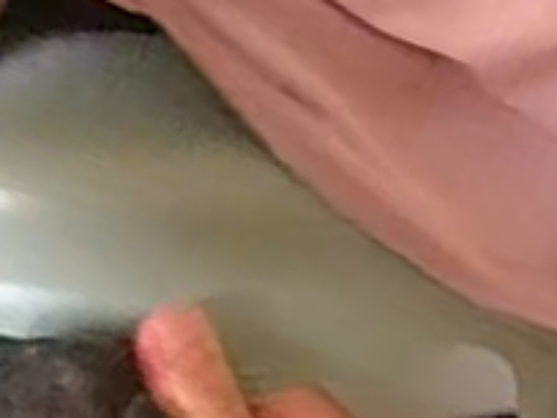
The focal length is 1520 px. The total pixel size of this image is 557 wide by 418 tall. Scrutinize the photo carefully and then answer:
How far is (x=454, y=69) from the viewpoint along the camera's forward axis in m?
0.36

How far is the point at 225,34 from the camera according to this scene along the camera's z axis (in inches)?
13.72

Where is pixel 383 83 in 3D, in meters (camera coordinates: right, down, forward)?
(0.025, -0.029, 0.359)

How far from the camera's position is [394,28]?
0.35 meters

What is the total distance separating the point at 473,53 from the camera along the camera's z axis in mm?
351

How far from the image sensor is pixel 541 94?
0.35 meters

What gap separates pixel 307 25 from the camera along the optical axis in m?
0.35

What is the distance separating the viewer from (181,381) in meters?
0.35

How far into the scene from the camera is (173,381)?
0.35 metres

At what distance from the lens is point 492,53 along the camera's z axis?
35.1 centimetres
